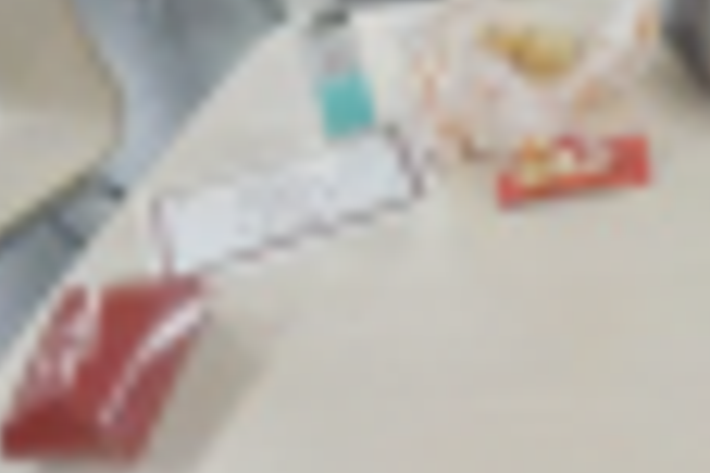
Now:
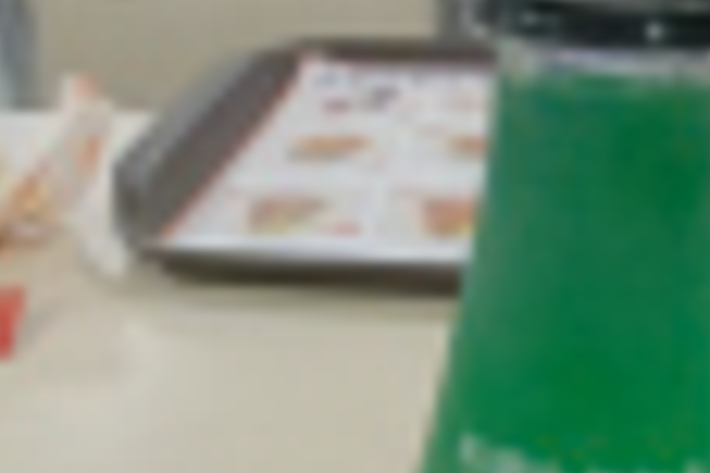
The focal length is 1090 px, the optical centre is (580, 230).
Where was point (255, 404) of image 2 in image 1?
out of view
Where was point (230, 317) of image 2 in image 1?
out of view
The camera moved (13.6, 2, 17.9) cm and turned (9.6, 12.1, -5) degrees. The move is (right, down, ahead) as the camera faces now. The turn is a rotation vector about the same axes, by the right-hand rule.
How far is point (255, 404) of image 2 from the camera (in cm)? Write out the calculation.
In image 1: out of view, so can't triangulate
Estimated depth ≈ 36.9 cm
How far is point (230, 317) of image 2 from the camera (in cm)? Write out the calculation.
In image 1: out of view, so can't triangulate
Estimated depth ≈ 42.0 cm
